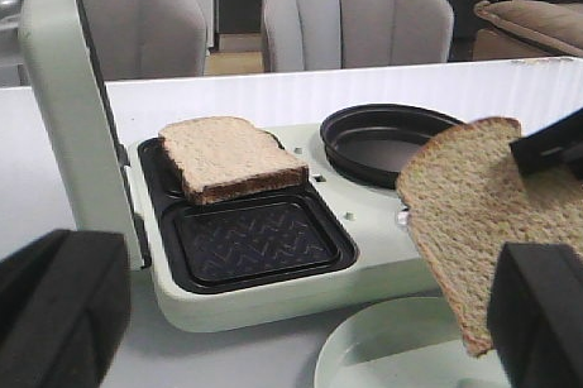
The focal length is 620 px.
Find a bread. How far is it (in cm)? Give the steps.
Position in the image: (463, 190)
Edges: (427, 261), (578, 182)
Size in pixels = sqrt((578 - 427)^2 + (261 - 182)^2) = 170 px
Real size ≈ 10.2 cm
Depth = focal length * real size / size in pixels = 620 * 10.2 / 170 = 37.2 cm
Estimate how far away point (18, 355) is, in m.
0.073
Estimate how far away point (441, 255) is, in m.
0.381
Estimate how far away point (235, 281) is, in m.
0.418
